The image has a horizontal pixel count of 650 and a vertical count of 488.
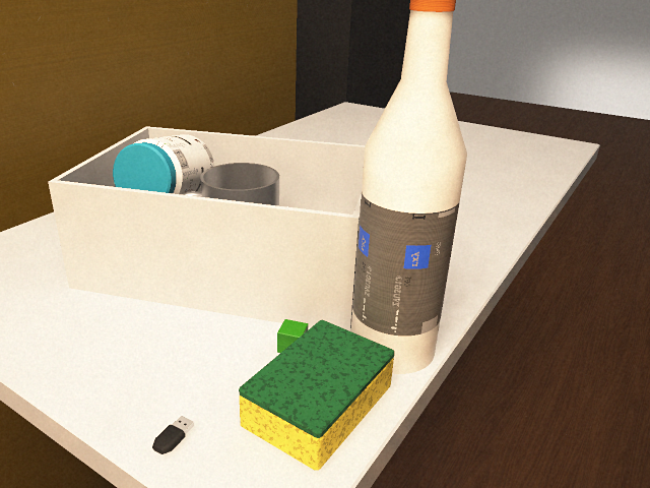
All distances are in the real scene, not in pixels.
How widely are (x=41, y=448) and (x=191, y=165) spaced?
76.1cm

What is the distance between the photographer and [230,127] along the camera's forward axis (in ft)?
4.08

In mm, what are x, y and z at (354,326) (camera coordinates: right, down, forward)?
(26, 72, 495)

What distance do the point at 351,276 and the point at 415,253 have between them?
0.285ft

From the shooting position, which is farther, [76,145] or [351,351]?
[76,145]

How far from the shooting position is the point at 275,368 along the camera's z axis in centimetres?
42.6

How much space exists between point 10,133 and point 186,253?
0.48 m

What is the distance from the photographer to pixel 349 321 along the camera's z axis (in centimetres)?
52.5

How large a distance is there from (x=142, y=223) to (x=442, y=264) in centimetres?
27.7

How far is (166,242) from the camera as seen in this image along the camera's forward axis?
1.731ft

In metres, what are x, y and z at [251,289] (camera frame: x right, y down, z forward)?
(-0.070, 0.043, 0.532)

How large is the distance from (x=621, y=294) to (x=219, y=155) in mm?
1844

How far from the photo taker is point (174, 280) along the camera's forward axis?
1.791 ft

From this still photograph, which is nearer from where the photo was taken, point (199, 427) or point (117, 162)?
point (199, 427)

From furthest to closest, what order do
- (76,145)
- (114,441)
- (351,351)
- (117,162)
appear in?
1. (76,145)
2. (117,162)
3. (351,351)
4. (114,441)

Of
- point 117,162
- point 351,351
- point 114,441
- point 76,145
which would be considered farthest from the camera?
point 76,145

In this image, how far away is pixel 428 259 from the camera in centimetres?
43.7

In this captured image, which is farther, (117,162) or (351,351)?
(117,162)

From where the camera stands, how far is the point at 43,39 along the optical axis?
2.690 ft

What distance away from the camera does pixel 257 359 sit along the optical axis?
1.616 ft

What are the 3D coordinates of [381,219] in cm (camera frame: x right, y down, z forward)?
(4.2, -1.9, 42.8)

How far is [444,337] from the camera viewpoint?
536 millimetres

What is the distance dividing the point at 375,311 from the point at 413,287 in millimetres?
40
